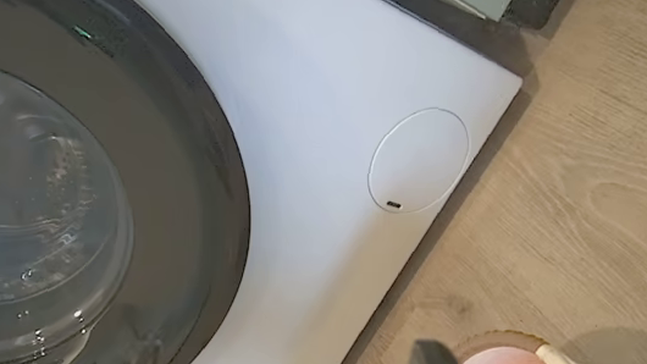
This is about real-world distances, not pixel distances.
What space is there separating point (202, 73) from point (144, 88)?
1.73 inches

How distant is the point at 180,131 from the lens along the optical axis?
1.539 ft

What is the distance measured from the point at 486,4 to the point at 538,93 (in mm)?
118

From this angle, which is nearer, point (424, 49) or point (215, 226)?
point (215, 226)

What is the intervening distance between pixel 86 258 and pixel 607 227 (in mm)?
467

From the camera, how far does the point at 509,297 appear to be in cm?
59.7

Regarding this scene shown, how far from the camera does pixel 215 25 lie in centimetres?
48.0

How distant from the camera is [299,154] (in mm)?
562

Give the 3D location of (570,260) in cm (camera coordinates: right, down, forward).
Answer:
(22.2, 7.2, 55.8)

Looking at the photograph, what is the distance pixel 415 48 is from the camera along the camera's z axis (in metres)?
0.562

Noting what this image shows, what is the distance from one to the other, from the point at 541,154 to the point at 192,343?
0.394 metres

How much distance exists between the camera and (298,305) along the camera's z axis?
654mm

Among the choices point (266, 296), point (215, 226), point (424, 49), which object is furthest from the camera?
point (266, 296)

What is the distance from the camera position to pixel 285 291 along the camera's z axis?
63.6 centimetres

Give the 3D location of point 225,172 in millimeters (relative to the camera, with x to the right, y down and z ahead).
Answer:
(-82, -7, 496)

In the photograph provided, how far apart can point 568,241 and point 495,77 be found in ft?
0.562

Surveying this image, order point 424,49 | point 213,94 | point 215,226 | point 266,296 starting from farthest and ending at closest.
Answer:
point 266,296 → point 424,49 → point 215,226 → point 213,94

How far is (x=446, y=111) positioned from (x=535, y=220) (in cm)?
13.6

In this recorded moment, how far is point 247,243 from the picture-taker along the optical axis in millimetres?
547

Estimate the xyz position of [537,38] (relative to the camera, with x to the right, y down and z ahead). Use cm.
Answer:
(22.0, -14.7, 66.7)

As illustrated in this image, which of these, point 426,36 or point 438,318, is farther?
point 438,318

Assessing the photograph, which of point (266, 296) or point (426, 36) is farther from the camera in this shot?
point (266, 296)

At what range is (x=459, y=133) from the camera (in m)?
0.626
